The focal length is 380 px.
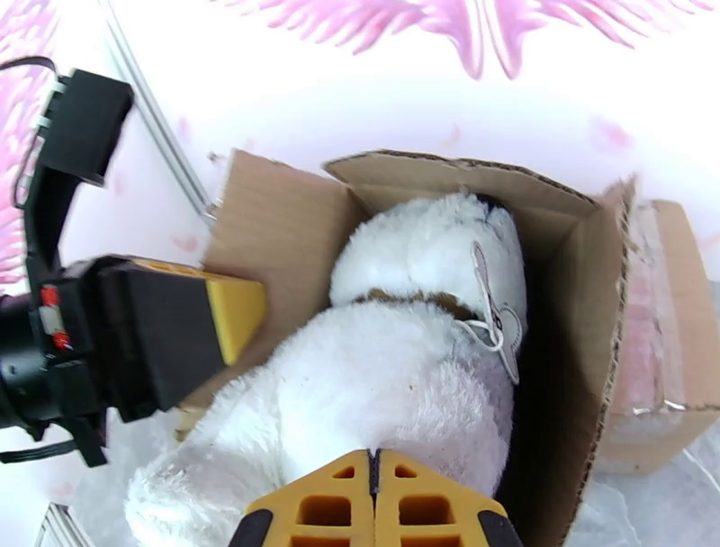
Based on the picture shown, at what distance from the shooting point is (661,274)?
0.245 m

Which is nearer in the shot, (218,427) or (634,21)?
(218,427)

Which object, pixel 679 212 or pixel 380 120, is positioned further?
pixel 380 120

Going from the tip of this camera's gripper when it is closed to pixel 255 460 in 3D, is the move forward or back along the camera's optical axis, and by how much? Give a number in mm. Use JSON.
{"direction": "forward", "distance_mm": 19}

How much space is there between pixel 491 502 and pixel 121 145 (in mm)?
761

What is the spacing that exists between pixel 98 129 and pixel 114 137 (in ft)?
0.036

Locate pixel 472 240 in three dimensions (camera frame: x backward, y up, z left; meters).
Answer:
(-0.145, 0.014, -0.039)

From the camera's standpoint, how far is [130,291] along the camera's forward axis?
0.117m

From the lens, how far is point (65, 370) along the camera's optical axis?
85 mm

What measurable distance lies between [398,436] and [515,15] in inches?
15.41

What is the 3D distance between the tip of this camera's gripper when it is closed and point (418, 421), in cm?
1.7

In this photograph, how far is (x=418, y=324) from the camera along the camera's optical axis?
13.1 cm

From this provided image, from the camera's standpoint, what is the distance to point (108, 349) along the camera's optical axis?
0.113 metres

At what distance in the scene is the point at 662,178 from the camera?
1.092 ft

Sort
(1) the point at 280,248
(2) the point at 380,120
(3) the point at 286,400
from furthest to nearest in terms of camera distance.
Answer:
1. (2) the point at 380,120
2. (1) the point at 280,248
3. (3) the point at 286,400

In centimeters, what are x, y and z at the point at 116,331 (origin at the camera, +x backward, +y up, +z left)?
(-11.7, -2.1, 9.6)

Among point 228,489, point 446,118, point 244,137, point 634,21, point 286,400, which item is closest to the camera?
point 228,489

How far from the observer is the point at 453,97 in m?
0.397

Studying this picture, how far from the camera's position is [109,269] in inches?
4.64

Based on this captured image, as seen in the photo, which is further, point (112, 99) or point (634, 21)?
point (634, 21)

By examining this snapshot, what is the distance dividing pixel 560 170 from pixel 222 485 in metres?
0.452

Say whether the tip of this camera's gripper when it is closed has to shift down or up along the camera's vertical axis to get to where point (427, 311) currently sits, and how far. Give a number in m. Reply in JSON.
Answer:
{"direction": "up", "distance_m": 0.036}

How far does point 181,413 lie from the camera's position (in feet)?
0.507

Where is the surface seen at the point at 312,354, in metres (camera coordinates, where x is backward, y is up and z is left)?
(-0.129, -0.027, 0.020)

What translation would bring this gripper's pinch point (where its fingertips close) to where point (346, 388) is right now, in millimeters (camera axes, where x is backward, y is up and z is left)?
(-23, 15, 10)

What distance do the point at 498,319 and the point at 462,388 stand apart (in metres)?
0.036

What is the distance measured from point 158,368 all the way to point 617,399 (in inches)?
10.05
